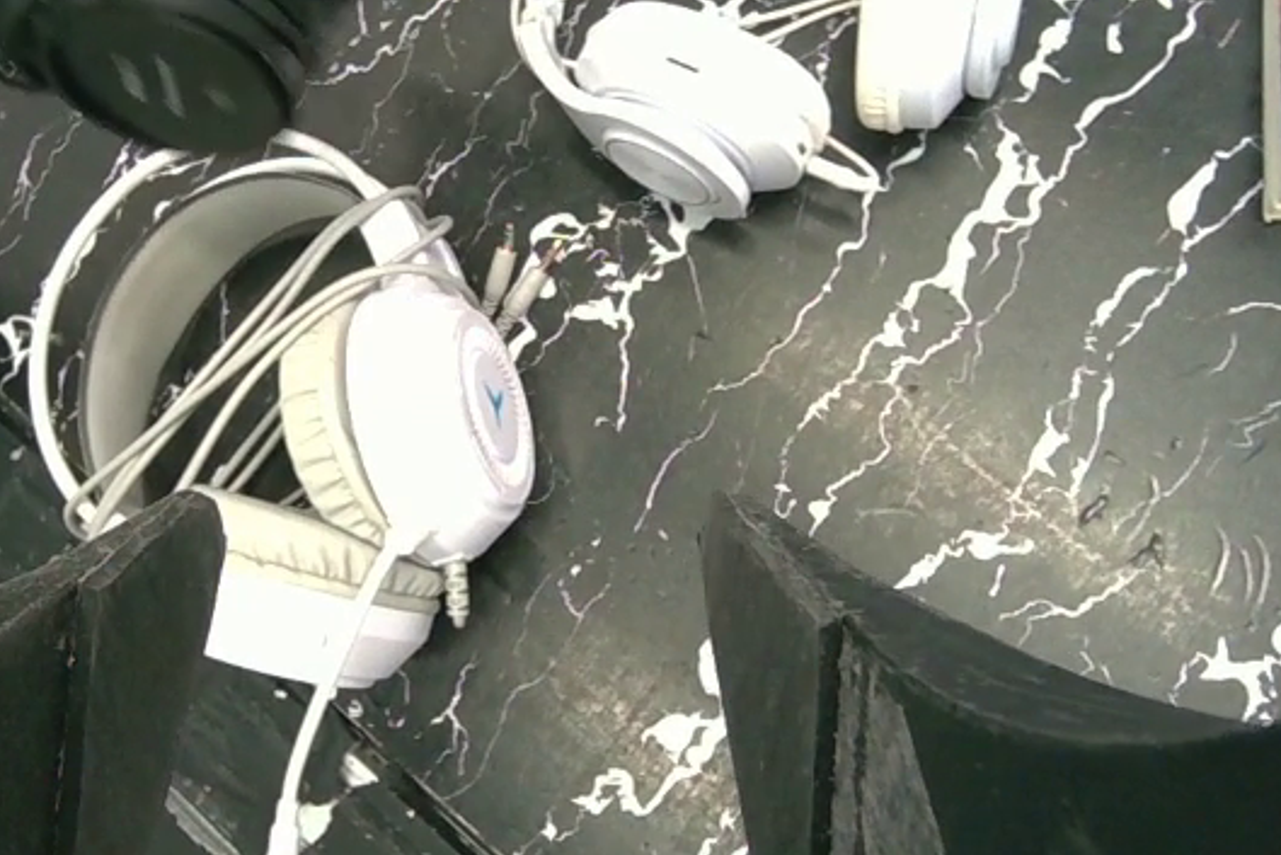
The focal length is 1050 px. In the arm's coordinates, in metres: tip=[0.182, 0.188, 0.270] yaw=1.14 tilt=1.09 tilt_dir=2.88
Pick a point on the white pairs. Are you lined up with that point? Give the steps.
White pairs: at (427, 548)
Where the gripper would land if lowered vertically: (695, 563)
Offset right in the image ≈ -0.076 m
Offset up in the image ≈ 0.003 m
Image right, in the arm's axes = (cos(yaw), sin(yaw)) = (cos(1.14), sin(1.14)) = (0.418, 0.909)
Image up, in the arm's axes = (-sin(yaw), cos(yaw)) = (-0.909, 0.418)
Move = offset right * image right + offset up * image up = -0.076 * (0.418, 0.909) + 0.003 * (-0.909, 0.418) = (-0.034, -0.068) m
New position = tip + move = (0.182, 0.188) + (-0.034, -0.068) = (0.148, 0.120) m
Length of the move = sqrt((-0.034)^2 + (-0.068)^2) = 0.076 m
Lined up (within 0.02 m)? 0.076 >= 0.02, so no
